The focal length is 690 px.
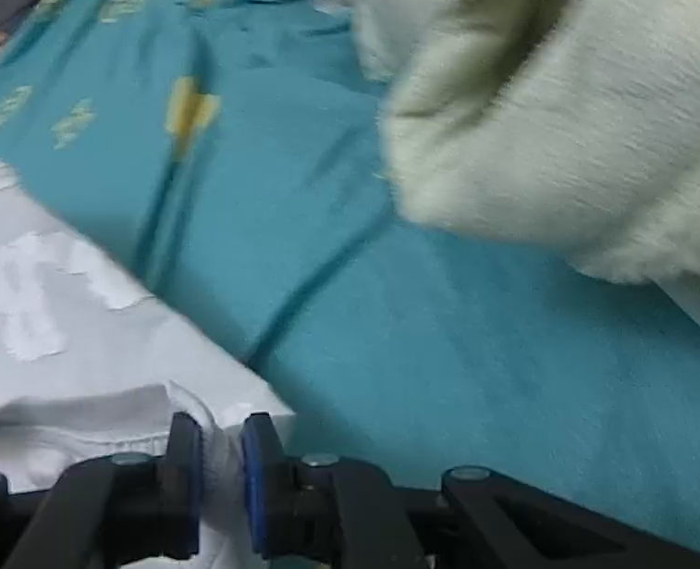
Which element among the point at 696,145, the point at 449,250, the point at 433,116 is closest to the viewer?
the point at 696,145

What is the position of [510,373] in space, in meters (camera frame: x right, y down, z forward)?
(0.064, 0.034, 0.264)

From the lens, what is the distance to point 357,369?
0.933 feet

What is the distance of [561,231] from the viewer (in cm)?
16.7

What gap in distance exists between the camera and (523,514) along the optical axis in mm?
87

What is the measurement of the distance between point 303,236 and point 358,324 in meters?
0.066

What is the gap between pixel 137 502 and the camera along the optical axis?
3.59 inches

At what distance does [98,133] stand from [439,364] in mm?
375

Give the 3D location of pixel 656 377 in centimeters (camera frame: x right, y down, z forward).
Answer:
(11.5, 3.4, 23.8)

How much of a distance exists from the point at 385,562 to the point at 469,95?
0.165m

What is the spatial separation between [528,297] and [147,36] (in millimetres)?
469

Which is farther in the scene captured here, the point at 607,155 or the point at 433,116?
the point at 433,116

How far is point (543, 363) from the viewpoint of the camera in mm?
262

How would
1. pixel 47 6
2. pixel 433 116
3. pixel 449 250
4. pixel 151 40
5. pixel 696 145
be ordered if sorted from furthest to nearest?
1. pixel 47 6
2. pixel 151 40
3. pixel 449 250
4. pixel 433 116
5. pixel 696 145

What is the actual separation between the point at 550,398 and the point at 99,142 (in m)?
0.409

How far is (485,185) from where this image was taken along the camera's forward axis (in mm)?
168

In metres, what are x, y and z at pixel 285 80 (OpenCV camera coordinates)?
(-0.041, -0.137, 0.450)

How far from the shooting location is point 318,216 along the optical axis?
0.352 metres

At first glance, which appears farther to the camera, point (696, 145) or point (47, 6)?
point (47, 6)

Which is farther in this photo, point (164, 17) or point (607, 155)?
point (164, 17)

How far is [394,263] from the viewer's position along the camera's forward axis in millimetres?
320

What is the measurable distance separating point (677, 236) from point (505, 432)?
12.6 centimetres

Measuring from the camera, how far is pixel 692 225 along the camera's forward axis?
0.134 meters
